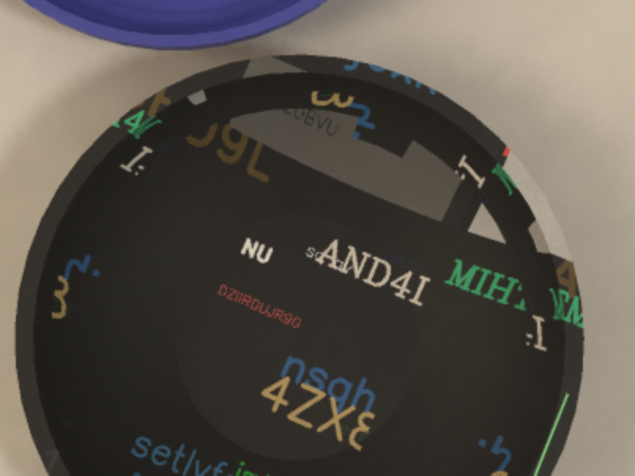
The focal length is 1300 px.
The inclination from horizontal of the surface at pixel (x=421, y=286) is 30°.
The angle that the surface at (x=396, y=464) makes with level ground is 34°.
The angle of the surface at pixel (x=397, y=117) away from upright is 33°.
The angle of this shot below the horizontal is 84°.
